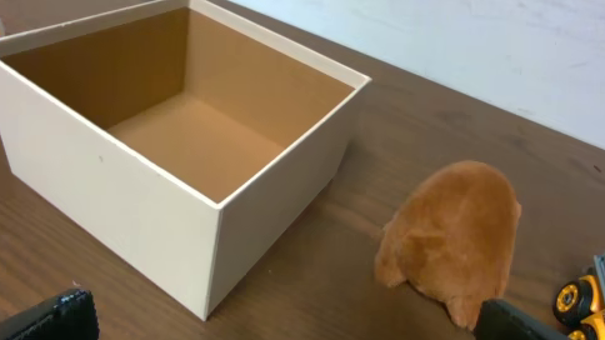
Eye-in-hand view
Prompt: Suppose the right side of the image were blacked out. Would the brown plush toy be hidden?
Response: Yes.

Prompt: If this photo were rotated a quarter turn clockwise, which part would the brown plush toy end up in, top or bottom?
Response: Bottom.

